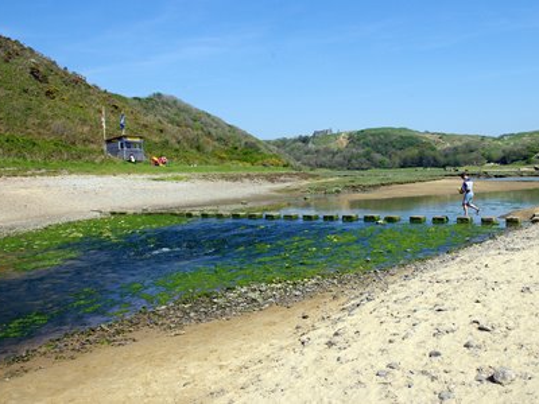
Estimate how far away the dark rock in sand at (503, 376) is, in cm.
578.7
